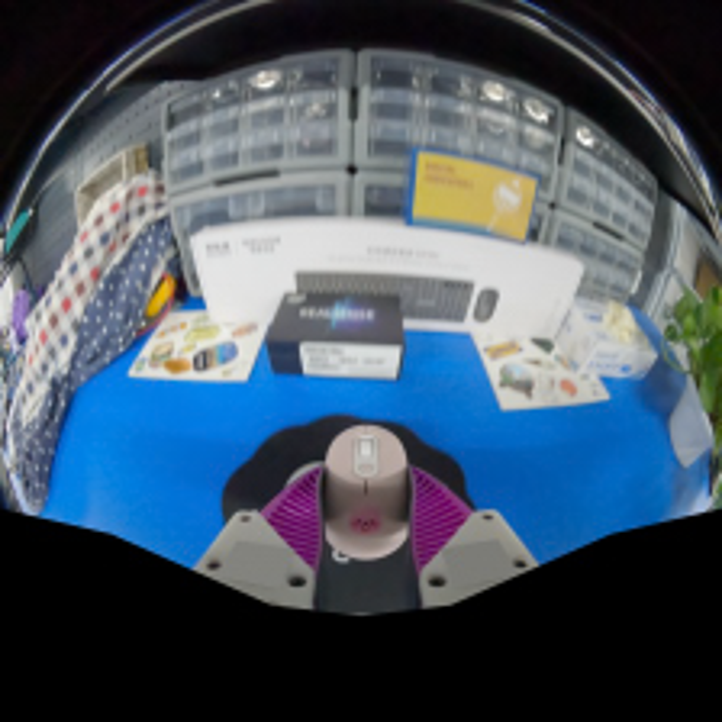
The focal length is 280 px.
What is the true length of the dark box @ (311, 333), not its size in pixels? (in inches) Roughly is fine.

6

